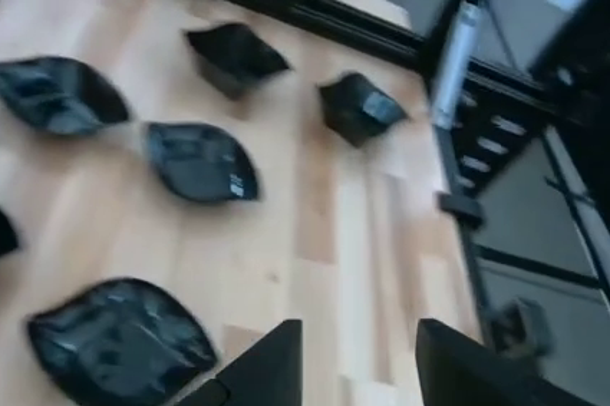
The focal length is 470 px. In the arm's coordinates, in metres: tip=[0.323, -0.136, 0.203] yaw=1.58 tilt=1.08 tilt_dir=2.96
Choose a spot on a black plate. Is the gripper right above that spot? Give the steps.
Black plate: at (56, 93)
Where the gripper would land: below the picture
Gap right in the picture: about -0.172 m
Gap up in the picture: about 0.279 m
Picture right, in the arm's axes = (cos(yaw), sin(yaw)) = (cos(1.58), sin(1.58)) = (-0.009, 1.000)
Picture up, in the arm's axes = (-sin(yaw), cos(yaw)) = (-1.000, -0.009)
Move = gap right * picture right + gap up * picture up = -0.172 * (-0.009, 1.000) + 0.279 * (-1.000, -0.009) = (-0.277, -0.175) m
Goal = tip + move = (0.323, -0.136) + (-0.277, -0.175) = (0.046, -0.311) m
Distance to move = sqrt((-0.277)^2 + (-0.175)^2) = 0.328 m
Lined up (within 0.02 m)? 0.328 >= 0.02, so no
